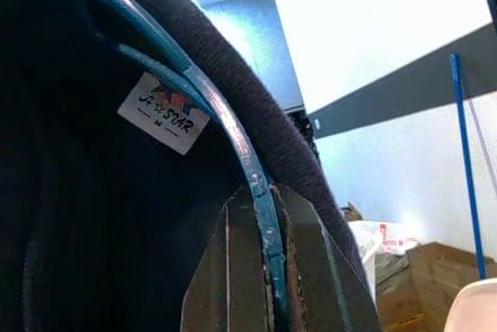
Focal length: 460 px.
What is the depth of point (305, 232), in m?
0.078
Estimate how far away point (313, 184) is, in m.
0.107
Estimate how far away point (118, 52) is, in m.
0.125
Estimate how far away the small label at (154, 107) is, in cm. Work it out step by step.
Real size: about 2.4 cm
Edge pixels: (131, 91), (197, 136)
Size in the image = sqrt((197 - 131)^2 + (136 - 91)^2) = 80 px
Distance = focal length * real size / size in the image = 460 * 2.4 / 80 = 13.8 cm
